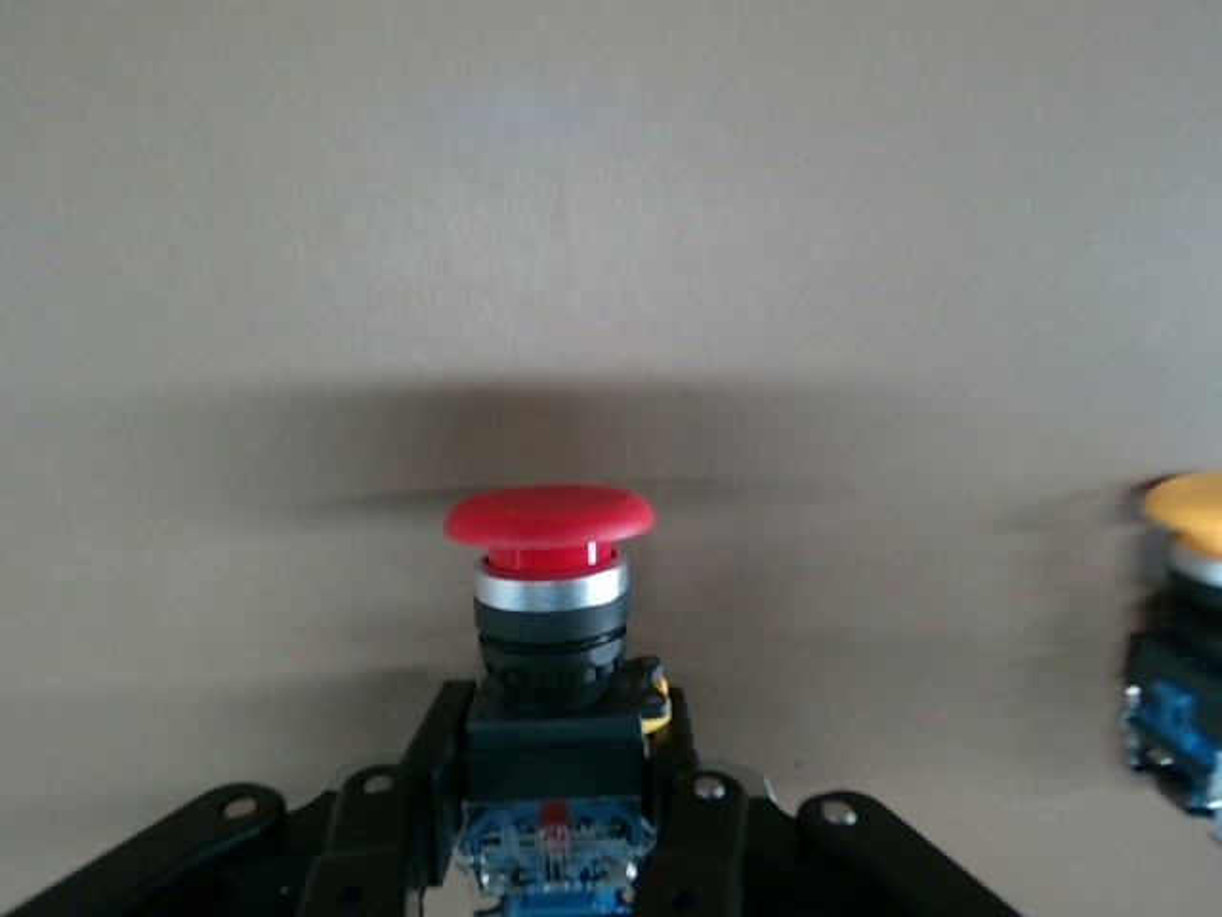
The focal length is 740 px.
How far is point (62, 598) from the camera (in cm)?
16.7
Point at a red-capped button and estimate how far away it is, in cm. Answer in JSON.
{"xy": [548, 530], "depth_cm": 13.0}
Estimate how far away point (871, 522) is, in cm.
17.7
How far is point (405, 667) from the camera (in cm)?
17.5
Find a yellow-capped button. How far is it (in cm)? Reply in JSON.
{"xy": [1186, 505], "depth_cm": 16.6}
